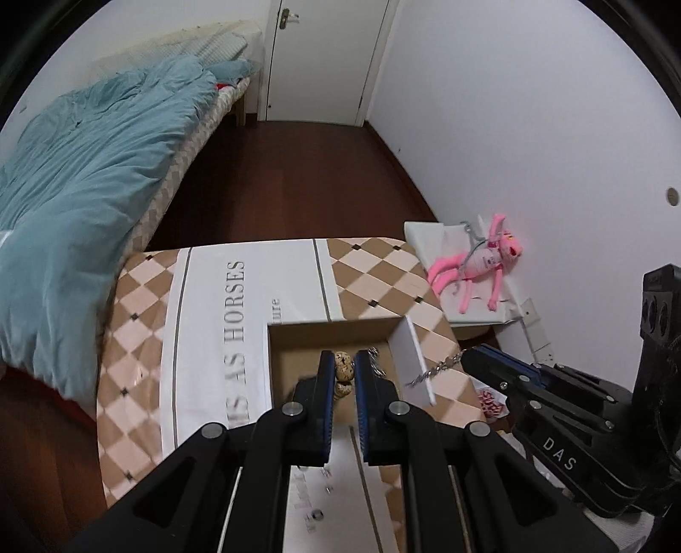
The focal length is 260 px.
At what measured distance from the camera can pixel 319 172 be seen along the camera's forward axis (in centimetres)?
140.6

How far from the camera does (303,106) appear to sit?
1.762 meters

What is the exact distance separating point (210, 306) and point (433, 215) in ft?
3.892

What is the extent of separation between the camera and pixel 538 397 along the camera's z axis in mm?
102

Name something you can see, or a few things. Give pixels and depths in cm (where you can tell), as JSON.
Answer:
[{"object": "tan wooden bead bracelet", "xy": [343, 370]}, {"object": "checkered cloth", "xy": [141, 340], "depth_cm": 28.8}, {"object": "teal duvet", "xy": [85, 179]}, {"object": "open white cardboard box", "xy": [411, 362], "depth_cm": 30.6}]

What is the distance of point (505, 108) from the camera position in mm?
643

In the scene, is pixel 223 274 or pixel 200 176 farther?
pixel 200 176

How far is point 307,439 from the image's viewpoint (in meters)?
0.065

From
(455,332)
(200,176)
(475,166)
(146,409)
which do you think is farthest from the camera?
(200,176)

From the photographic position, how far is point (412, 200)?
1.403m

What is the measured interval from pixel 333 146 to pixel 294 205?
2.634 feet

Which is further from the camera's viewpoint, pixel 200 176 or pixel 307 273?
pixel 200 176

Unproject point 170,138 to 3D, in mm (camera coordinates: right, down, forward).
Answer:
(-442, -389, 478)

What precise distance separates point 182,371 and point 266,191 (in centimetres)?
112.7

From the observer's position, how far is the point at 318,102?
5.754 feet

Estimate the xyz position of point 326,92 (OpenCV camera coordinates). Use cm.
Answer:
(-12.9, -160.1, 167.6)

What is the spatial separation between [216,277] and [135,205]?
9.68 inches

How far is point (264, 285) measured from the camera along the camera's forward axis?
38.6cm
